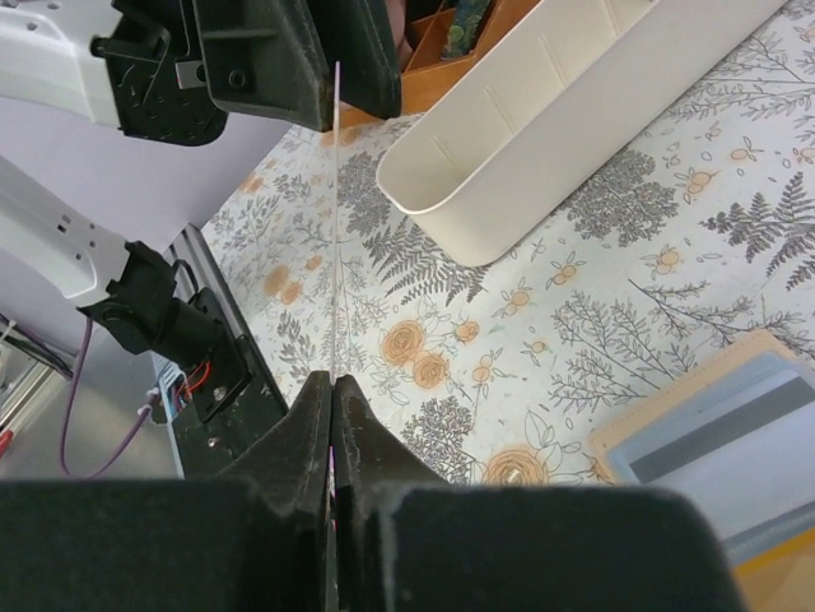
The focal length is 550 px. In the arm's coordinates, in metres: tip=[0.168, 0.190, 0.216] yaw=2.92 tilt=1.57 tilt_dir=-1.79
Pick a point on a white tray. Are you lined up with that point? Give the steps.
White tray: pixel (484, 188)
Where the gripper would land if it went straight down: (606, 557)
Error right in the picture ~ 0.009 m, after correcting for the viewing angle (in raw pixels, the point is left of the landing spot)
Error up in the picture ~ 0.217 m
Picture right, in the arm's axes = (cos(yaw), sin(yaw)) = (cos(2.92), sin(2.92)) = (-0.976, 0.220)
Picture up, in the arm's axes = (-sin(yaw), cos(yaw)) = (-0.220, -0.976)
Move = error right * picture right + error up * picture up = 0.009 * (-0.976, 0.220) + 0.217 * (-0.220, -0.976) = (-0.057, -0.210) m
New position = tip + move = (0.168, 0.190) + (-0.057, -0.210) = (0.111, -0.020) m
Length of the move = sqrt((-0.057)**2 + (-0.210)**2) = 0.218 m
Lined up (within 0.02 m)? 0.218 >= 0.02, so no
